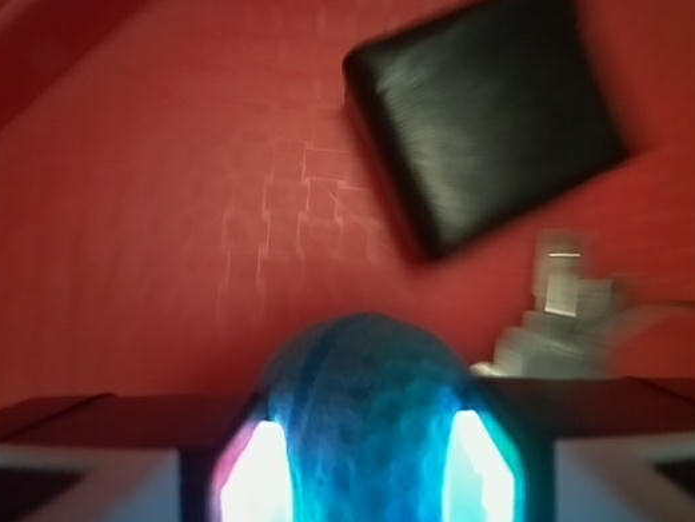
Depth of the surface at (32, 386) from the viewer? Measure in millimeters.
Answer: 103 millimeters
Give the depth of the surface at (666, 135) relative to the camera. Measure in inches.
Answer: 4.3 inches
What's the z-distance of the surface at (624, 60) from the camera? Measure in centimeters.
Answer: 11.0 centimeters
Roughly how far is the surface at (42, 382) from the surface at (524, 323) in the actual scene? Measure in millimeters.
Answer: 119 millimeters
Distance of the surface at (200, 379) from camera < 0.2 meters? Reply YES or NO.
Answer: YES
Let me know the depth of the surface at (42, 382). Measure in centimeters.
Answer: 10.3 centimeters
